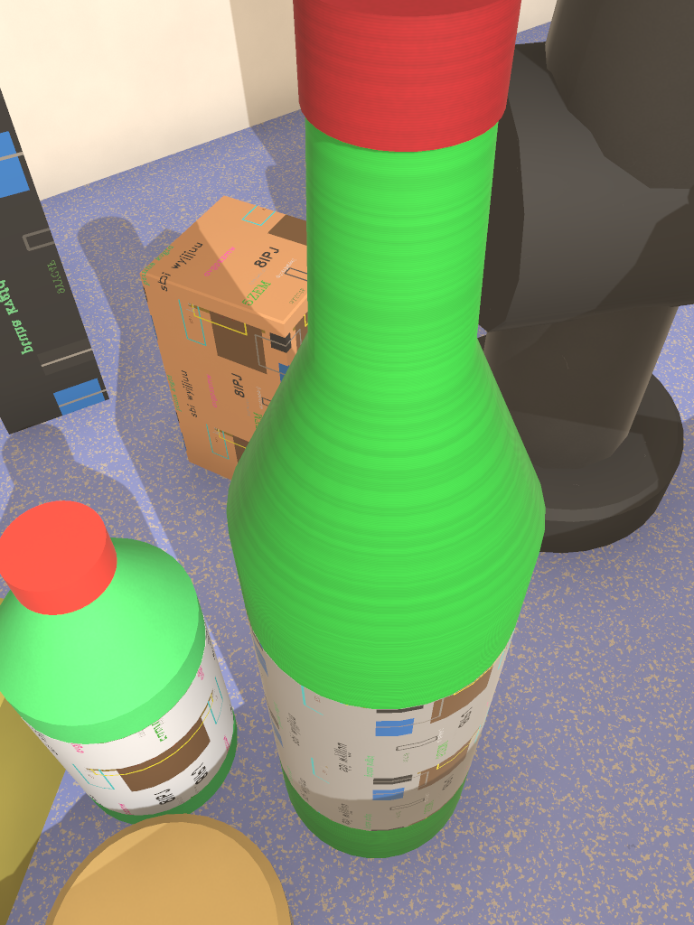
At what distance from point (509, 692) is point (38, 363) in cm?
29.2

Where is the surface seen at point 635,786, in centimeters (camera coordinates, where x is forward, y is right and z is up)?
(33.0, 11.8, -13.3)

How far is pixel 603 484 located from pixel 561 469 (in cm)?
2.1

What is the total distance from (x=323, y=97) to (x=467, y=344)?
0.168 feet

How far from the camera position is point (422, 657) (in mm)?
176

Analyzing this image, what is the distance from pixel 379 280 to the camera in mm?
124

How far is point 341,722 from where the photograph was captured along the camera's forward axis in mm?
208

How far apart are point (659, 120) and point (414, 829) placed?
0.824ft

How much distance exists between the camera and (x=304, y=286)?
0.332 metres

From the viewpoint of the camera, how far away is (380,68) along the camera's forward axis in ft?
0.325

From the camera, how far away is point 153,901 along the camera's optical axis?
0.274 metres

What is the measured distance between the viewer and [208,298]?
330 millimetres

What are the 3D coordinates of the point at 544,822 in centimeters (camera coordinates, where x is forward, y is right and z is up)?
(32.1, 7.9, -14.4)

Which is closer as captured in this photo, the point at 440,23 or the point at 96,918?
the point at 440,23

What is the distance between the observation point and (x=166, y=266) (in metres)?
0.341

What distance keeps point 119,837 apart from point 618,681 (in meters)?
0.217

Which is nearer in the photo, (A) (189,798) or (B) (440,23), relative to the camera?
(B) (440,23)

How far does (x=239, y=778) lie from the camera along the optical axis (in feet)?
1.095

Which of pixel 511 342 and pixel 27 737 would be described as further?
pixel 511 342

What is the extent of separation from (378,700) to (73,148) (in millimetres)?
535

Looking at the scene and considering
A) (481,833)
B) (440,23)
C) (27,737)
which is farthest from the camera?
(481,833)

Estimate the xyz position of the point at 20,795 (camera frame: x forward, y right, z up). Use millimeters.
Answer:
(299, -122, -124)

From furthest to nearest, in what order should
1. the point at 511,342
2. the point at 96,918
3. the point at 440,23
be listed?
the point at 511,342 > the point at 96,918 > the point at 440,23
